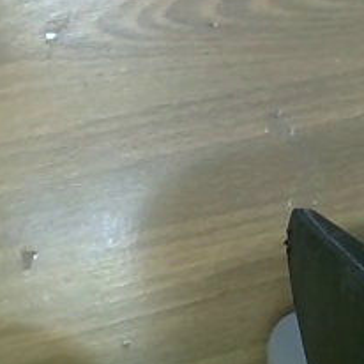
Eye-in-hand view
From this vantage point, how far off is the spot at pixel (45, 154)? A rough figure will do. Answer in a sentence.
The distance from the camera to the spot at pixel (45, 154) is 28 cm.

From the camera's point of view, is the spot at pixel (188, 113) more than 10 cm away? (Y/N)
Y

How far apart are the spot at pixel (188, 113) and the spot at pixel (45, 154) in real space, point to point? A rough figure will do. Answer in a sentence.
From the spot at pixel (188, 113) to the spot at pixel (45, 154) it is 6 cm.

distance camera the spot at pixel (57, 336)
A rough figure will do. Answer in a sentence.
Looking through the camera, the spot at pixel (57, 336) is about 30 cm away.

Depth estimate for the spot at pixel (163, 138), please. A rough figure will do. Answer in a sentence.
Seen from the camera, the spot at pixel (163, 138) lies at a depth of 29 cm.

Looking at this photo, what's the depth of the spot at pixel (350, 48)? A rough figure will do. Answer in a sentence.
The distance from the camera to the spot at pixel (350, 48) is 31 cm.

